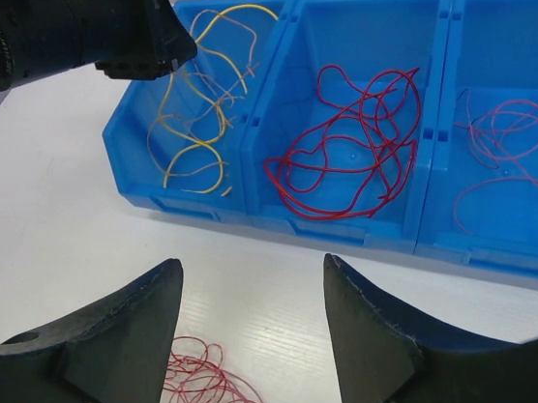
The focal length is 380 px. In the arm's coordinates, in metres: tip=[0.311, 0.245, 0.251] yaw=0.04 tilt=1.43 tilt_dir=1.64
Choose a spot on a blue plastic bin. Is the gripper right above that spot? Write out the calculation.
Blue plastic bin: pixel (509, 52)
Where the gripper would land: (324, 368)
Gap right in the image: about 0.219 m
Gap up in the image: about 0.273 m
Image right, in the arm's axes = (cos(yaw), sin(yaw)) = (cos(0.04), sin(0.04)) = (0.999, 0.040)
Image up, in the arm's axes = (-sin(yaw), cos(yaw)) = (-0.040, 0.999)
Move = gap right * image right + gap up * image up = 0.219 * (0.999, 0.040) + 0.273 * (-0.040, 0.999) = (0.208, 0.281) m
Goal = tip + move = (0.311, 0.245) + (0.208, 0.281) = (0.519, 0.526) m
Length of the move = sqrt(0.208^2 + 0.281^2) = 0.350 m
Lined up (within 0.02 m)? 0.350 >= 0.02, so no
